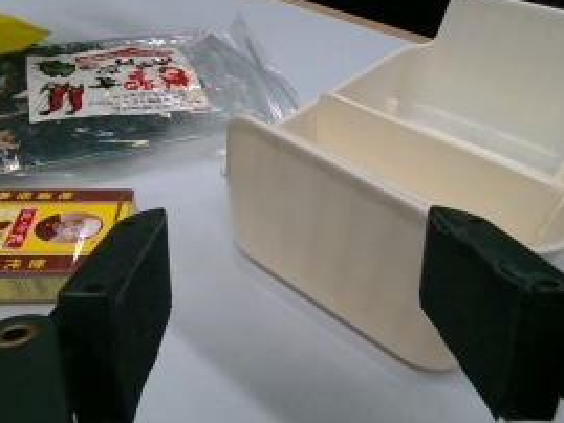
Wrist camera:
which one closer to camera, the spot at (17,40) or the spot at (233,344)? The spot at (233,344).
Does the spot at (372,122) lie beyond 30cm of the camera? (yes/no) No.
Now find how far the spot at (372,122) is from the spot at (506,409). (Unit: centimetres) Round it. 18cm.
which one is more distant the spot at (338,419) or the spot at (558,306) The spot at (338,419).
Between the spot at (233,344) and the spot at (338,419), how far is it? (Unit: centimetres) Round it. 5cm.
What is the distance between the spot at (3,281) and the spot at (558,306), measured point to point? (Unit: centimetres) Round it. 21cm.
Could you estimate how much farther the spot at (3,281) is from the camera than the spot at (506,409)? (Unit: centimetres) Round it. 12cm.
